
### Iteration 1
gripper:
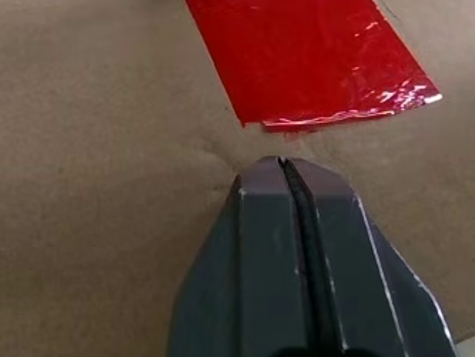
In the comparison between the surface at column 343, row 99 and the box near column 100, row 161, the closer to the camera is the box near column 100, row 161.

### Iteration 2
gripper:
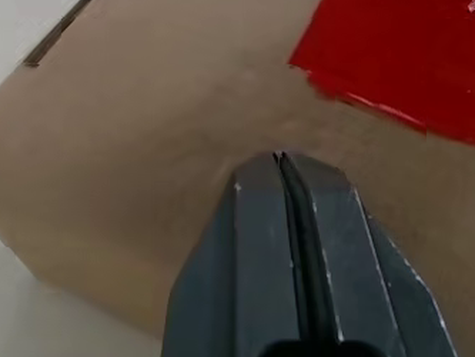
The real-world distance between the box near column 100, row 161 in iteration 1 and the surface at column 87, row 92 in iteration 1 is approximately 1.6 centimeters.
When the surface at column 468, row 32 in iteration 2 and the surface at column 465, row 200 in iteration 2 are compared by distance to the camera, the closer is the surface at column 465, row 200 in iteration 2.
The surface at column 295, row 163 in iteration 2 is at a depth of 9.5 centimeters.
